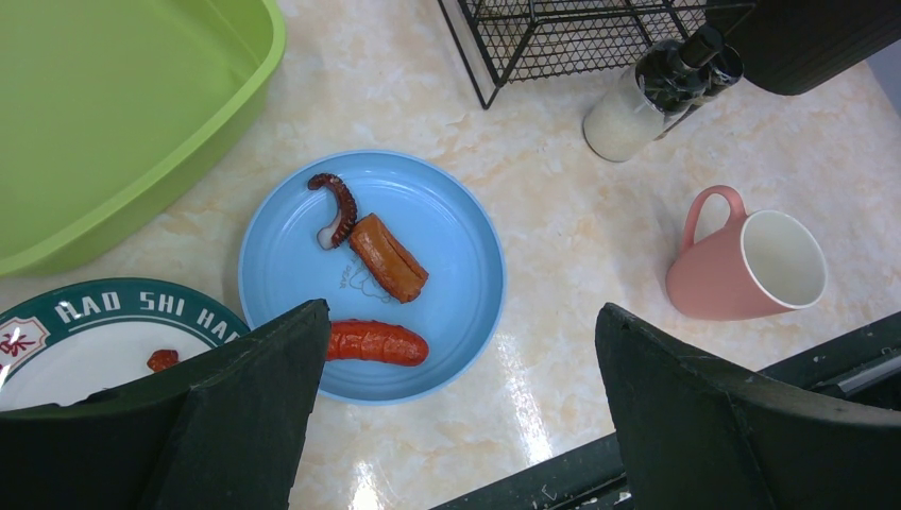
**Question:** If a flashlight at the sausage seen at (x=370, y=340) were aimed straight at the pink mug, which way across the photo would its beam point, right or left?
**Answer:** right

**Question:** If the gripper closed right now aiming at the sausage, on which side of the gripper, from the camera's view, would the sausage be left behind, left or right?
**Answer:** left

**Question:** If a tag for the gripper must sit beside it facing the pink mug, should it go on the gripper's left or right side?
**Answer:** right

